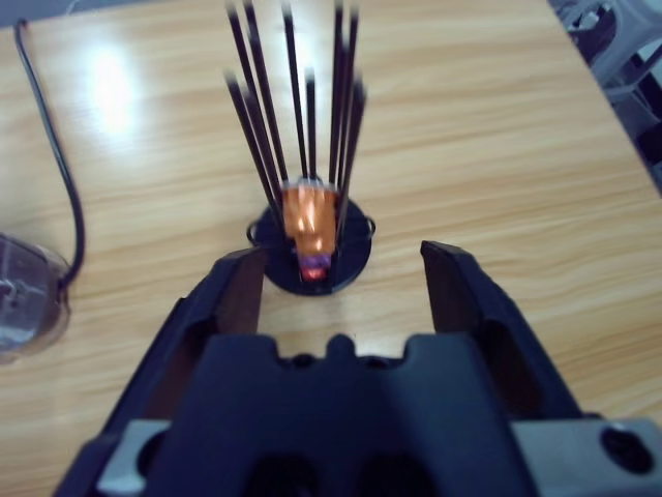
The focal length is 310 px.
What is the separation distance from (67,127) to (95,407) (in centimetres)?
28.2

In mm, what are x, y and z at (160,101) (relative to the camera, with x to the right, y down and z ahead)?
(-194, -175, 331)

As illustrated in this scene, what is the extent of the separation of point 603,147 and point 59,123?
0.61 meters

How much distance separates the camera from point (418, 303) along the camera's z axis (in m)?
0.28

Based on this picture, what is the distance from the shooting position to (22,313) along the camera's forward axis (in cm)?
21.8

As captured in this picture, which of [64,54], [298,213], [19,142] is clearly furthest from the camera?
[64,54]

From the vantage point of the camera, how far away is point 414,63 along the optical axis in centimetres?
37.0

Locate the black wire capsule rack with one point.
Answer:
(354, 242)

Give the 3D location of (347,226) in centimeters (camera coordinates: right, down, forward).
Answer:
(0.7, -3.5, 29.0)

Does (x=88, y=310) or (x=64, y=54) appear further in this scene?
(x=64, y=54)

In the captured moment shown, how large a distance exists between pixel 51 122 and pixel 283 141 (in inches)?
9.61

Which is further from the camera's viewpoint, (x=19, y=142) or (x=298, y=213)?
(x=19, y=142)

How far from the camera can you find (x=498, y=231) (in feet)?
1.03

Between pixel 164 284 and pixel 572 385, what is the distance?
0.38 metres

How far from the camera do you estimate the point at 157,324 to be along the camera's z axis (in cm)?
26.5

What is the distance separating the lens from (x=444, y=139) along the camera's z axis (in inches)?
13.44

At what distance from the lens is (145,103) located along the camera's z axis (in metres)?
0.33

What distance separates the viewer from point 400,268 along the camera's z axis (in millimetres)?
294
